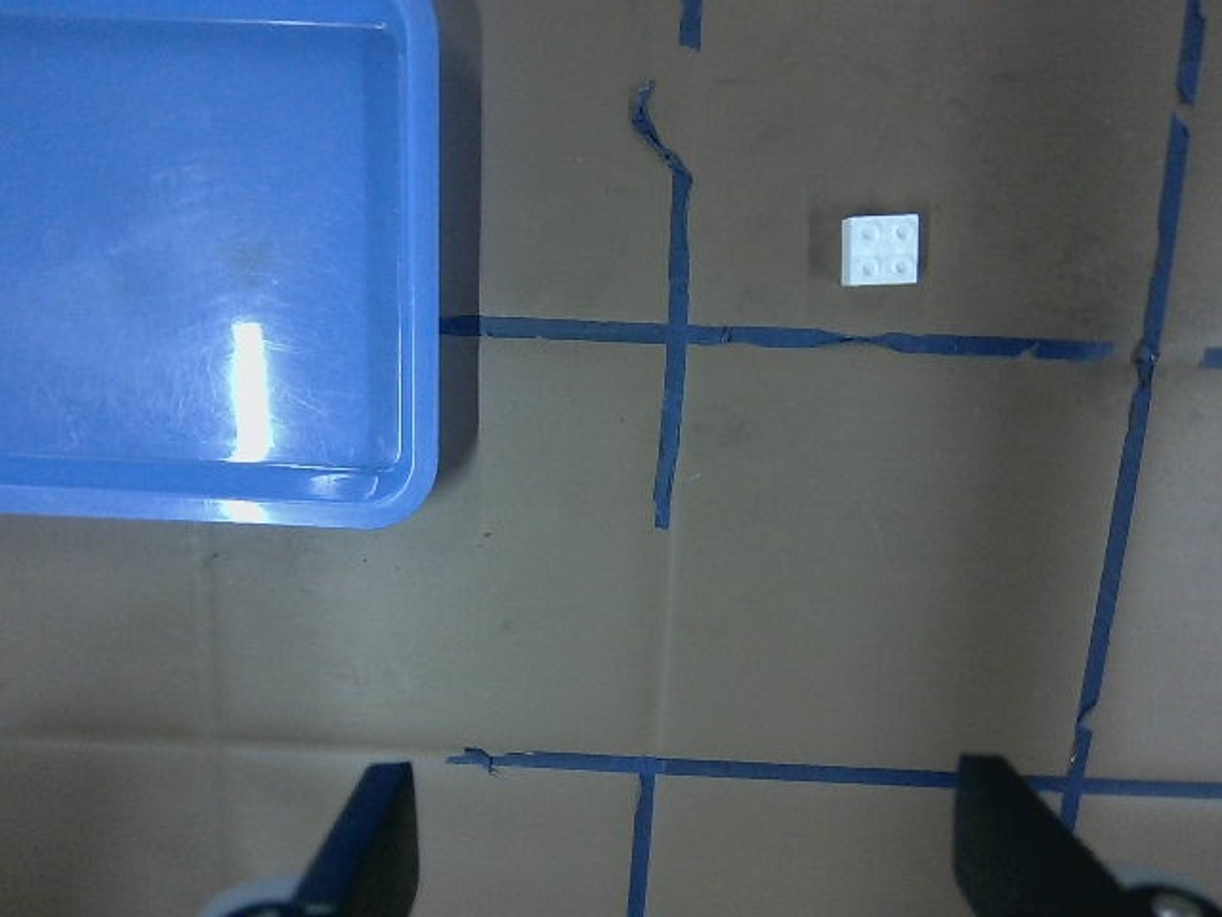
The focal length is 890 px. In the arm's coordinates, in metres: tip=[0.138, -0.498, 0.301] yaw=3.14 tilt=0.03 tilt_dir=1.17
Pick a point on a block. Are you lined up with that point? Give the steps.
Block: at (881, 256)
Where the gripper would land: (646, 487)
Gap right in the image: about 0.112 m
Gap up in the image: about 0.113 m
Image right, in the arm's axes = (cos(yaw), sin(yaw)) = (cos(3.14), sin(3.14)) = (-1.000, 0.002)
Image up, in the arm's axes = (-sin(yaw), cos(yaw)) = (-0.002, -1.000)
Move = gap right * image right + gap up * image up = 0.112 * (-1.000, 0.002) + 0.113 * (-0.002, -1.000) = (-0.112, -0.113) m
Target = tip + move = (0.138, -0.498) + (-0.112, -0.113) = (0.026, -0.611) m
Length of the move = sqrt((-0.112)^2 + (-0.113)^2) = 0.159 m
Lined up (within 0.02 m)? 0.159 >= 0.02, so no
